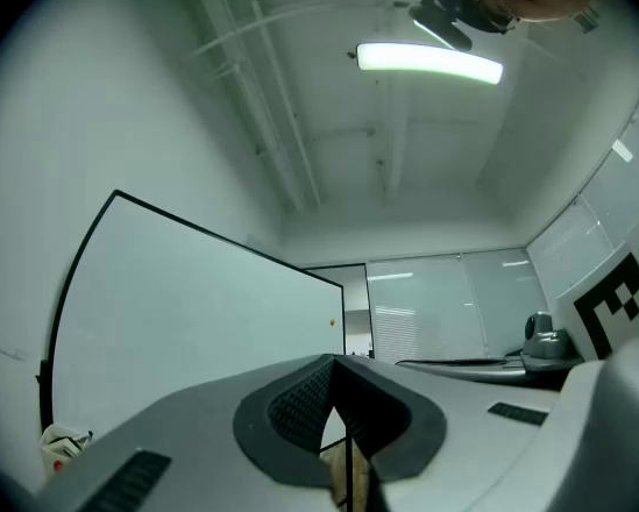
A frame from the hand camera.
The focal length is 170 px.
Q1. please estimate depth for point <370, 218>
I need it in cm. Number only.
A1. 256.0

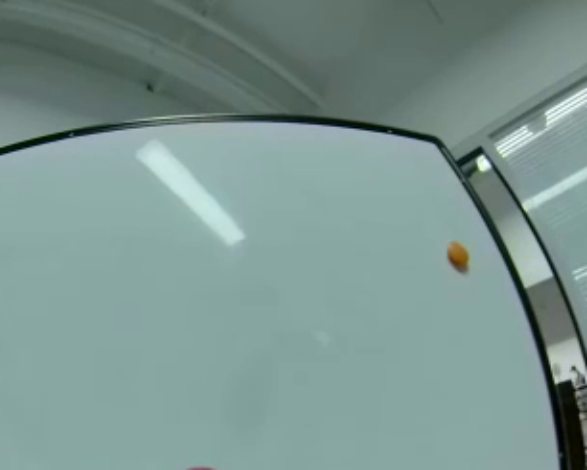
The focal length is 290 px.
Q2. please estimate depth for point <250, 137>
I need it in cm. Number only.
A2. 38.9

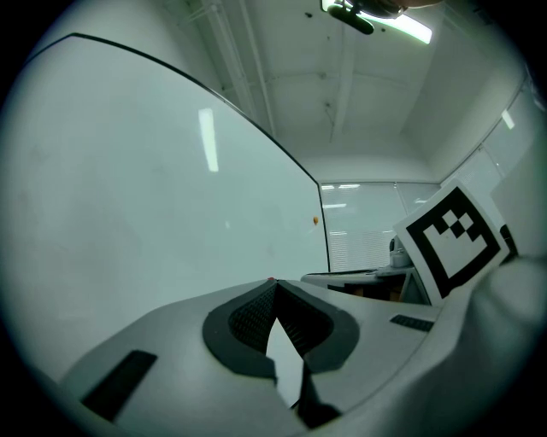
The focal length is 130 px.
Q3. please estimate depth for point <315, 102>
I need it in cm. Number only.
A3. 167.7

